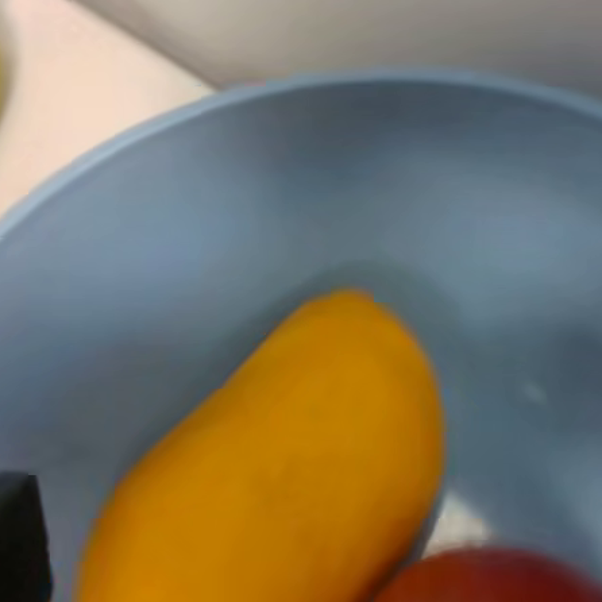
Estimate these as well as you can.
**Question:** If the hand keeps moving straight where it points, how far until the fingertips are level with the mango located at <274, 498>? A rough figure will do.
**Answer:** About 4 centimeters.

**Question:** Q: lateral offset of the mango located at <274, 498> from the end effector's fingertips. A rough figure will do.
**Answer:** 2 centimeters to the left, approximately.

